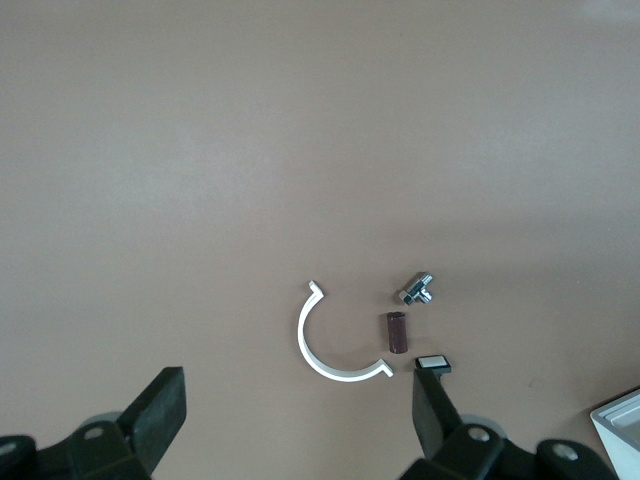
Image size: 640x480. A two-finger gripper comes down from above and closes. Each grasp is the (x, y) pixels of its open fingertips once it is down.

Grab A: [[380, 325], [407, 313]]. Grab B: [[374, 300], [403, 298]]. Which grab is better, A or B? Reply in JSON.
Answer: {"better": "A", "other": "misses"}

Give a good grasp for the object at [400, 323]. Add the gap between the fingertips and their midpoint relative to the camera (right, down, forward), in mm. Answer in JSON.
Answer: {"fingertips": [[380, 332], [410, 329]], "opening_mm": 48, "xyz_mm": [118, 141, 630]}

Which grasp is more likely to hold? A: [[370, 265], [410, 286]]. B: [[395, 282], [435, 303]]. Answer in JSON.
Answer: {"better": "B", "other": "finger_hits_object"}

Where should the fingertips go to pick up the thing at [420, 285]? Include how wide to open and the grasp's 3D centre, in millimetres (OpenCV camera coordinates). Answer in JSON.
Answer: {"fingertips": [[407, 277], [431, 304]], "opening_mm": 60, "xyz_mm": [155, 75, 624]}

